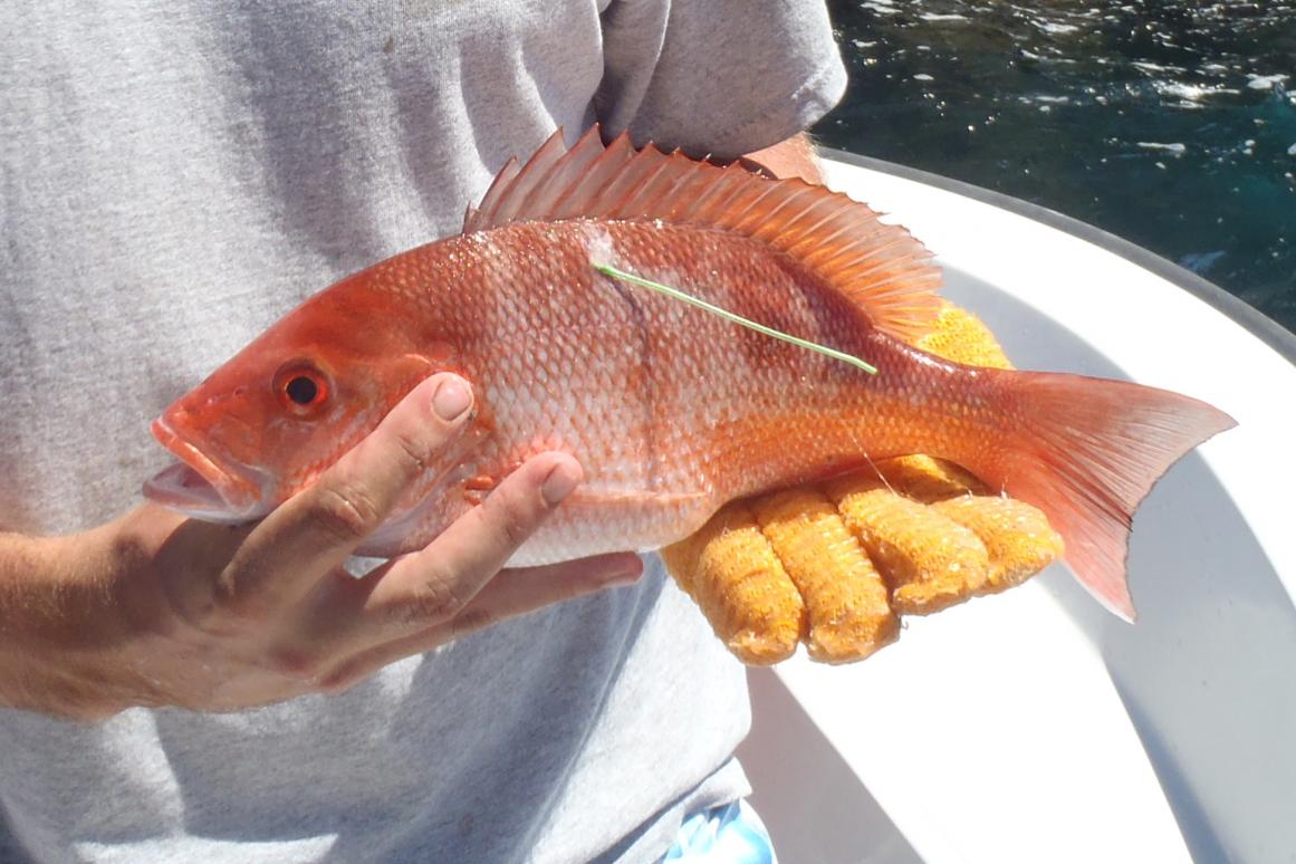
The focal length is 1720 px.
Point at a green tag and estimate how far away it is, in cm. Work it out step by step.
Position in the image: (733, 316)
Edges: (596, 265), (876, 371)
Size in the image = √((876 - 596)² + (371 - 265)²) = 299 px
Physical size ≈ 9.4 cm
Depth = focal length × physical size / size in the image = 1720 × 9.4 / 299 = 54.1 cm
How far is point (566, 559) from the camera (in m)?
0.535
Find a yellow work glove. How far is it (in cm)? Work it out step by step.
Position in the image: (861, 546)
Edges: (709, 620), (992, 491)
Size in the image = √((992 - 709)² + (620 - 491)²) = 311 px
Physical size ≈ 9.6 cm
Depth = focal length × physical size / size in the image = 1720 × 9.6 / 311 = 53.1 cm
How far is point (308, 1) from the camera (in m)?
0.558
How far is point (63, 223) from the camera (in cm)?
54.1
